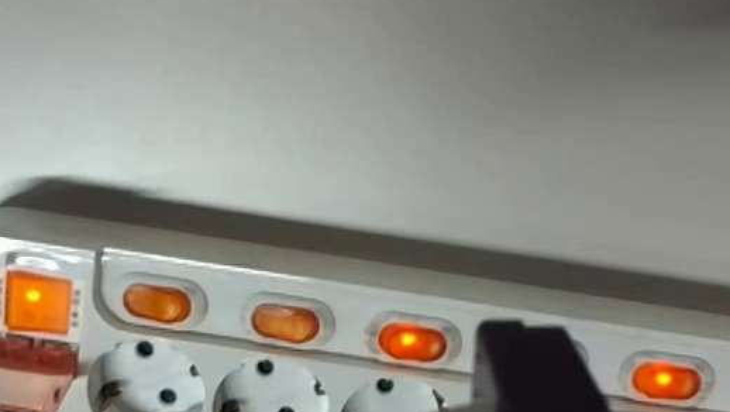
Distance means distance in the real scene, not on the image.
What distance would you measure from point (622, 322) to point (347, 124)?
113 millimetres

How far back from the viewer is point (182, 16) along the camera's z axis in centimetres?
34.6

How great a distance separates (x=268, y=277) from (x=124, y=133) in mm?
74

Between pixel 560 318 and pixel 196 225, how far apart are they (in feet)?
0.425

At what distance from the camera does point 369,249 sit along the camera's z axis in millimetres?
364

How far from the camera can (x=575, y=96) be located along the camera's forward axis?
35.1 cm

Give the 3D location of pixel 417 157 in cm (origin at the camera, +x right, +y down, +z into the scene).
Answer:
(1.8, -1.6, 35.6)

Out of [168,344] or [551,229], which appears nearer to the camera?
[168,344]

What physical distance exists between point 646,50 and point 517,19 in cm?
4.4

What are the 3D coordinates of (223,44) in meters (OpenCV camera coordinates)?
(-0.047, -0.053, 0.348)

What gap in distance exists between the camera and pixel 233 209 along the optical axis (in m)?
0.362

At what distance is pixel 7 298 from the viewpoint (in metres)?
0.337

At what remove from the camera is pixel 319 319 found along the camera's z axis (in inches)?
13.21

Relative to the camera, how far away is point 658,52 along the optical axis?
34.7 centimetres

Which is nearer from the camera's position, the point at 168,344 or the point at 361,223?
the point at 168,344

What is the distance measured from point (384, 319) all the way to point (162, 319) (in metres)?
0.072

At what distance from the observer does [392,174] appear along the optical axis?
0.358 m

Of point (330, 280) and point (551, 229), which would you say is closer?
point (330, 280)

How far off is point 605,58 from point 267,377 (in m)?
0.157

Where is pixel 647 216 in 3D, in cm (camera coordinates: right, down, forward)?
(9.7, 0.4, 36.0)

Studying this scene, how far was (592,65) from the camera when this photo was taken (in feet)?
1.143
